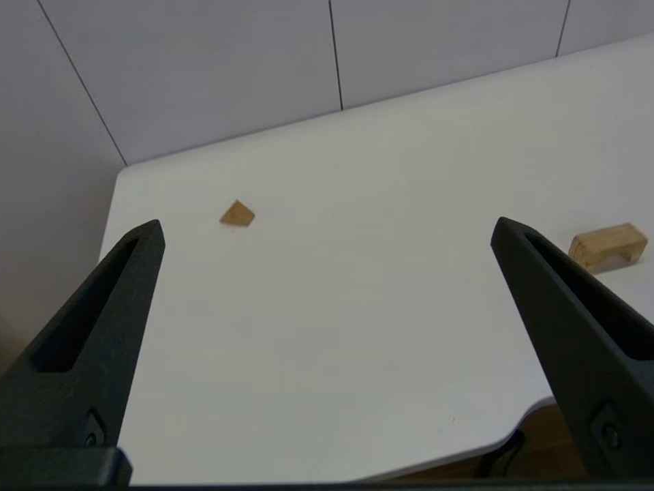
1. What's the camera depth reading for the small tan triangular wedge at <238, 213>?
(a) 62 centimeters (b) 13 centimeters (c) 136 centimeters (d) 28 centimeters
a
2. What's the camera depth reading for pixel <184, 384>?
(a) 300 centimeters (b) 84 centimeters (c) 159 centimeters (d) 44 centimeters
d
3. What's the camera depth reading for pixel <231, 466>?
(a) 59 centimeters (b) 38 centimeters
b
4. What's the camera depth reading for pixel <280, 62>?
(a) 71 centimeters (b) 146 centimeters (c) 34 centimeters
a
